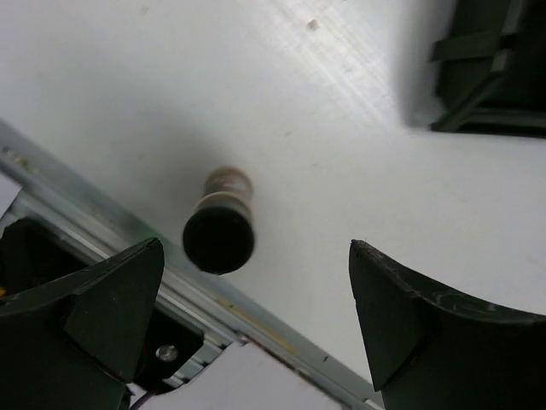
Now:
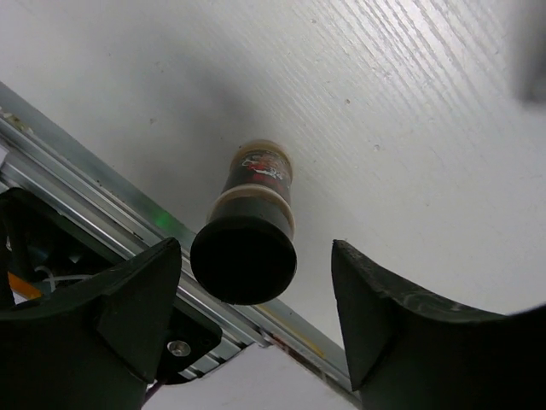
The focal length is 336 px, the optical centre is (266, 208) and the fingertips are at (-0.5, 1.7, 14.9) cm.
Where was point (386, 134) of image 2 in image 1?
[320, 156]
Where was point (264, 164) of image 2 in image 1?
[229, 180]
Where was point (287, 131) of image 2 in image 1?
[244, 158]
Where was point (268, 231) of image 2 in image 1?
[236, 220]
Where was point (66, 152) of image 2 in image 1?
[67, 186]
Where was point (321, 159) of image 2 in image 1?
[273, 178]
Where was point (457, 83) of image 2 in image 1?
[365, 117]
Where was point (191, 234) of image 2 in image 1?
[176, 248]
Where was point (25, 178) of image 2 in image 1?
[31, 210]
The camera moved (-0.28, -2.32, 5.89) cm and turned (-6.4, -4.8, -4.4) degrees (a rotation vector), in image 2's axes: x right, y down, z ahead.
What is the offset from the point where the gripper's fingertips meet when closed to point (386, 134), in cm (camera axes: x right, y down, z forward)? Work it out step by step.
Same point in image 1: (320, 156)
Lens distortion: small
Corrected for the turn = (320, 156) rotated by (6.4, 4.8, 4.4) degrees = (356, 121)
Disparity in x = 356 - 386 = -30 px
Pixels from centre = 356 - 266 = 90 px
Depth = (focal length * move right - pixels from centre * move ahead) / disparity = (336 * (-0.28) - 90 * 5.89) / (-30) = (-94.08 - 530.1) / (-30) = -624.18 / (-30) = 20.8 cm
Right of the camera = (x - centre x) * depth / focal length = (386 - 266) * 20.8 / 336 = 7.4 cm
Down from the camera = (y - centre y) * depth / focal length = (134 - 208) * 20.8 / 336 = -4.6 cm
From the fingertips = (right, down, depth) - fingertips = (7.4, -4.6, 20.8) - (-0.5, 1.7, 14.9) = (7.9, -6.3, 5.9) cm
Would the fingertips close on that exact spot? no
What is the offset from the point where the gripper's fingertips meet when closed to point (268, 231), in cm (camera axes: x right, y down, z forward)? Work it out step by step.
Same point in image 1: (236, 220)
Lens distortion: small
Corrected for the turn = (236, 220) rotated by (6.4, 4.8, 4.4) degrees = (265, 181)
Disparity in y = 181 - 231 = -50 px
Pixels from centre = 181 - 208 = -27 px
Depth = (focal length * move down - pixels from centre * move ahead) / disparity = (336 * (-2.32) - (-27) * 5.89) / (-50) = (-779.52 - (-159.03)) / (-50) = -620.49 / (-50) = 12.4 cm
Right of the camera = (x - centre x) * depth / focal length = (268 - 266) * 12.4 / 336 = 0.1 cm
Down from the camera = (y - centre y) * depth / focal length = (231 - 208) * 12.4 / 336 = 0.8 cm
From the fingertips = (right, down, depth) - fingertips = (0.1, 0.8, 12.4) - (-0.5, 1.7, 14.9) = (0.6, -0.9, -2.5) cm
Would the fingertips close on that exact spot? no
